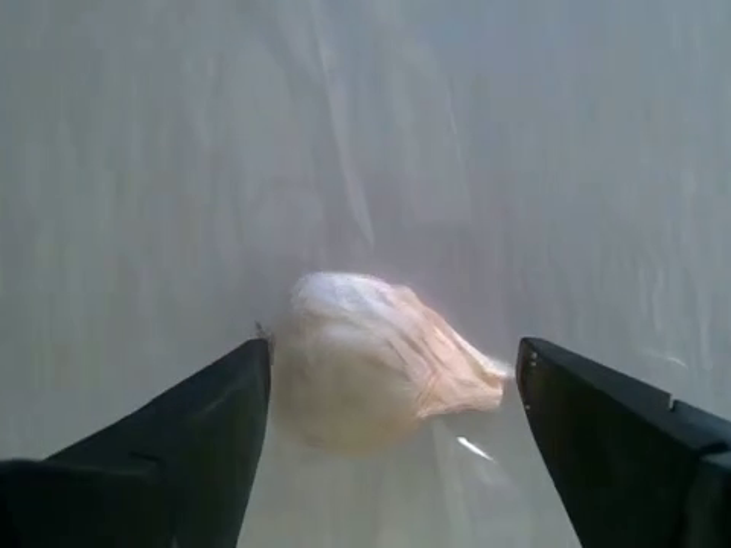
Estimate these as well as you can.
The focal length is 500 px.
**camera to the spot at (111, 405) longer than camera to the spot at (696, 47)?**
yes

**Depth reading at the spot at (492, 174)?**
0.147 m

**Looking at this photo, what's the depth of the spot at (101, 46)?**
0.162 m

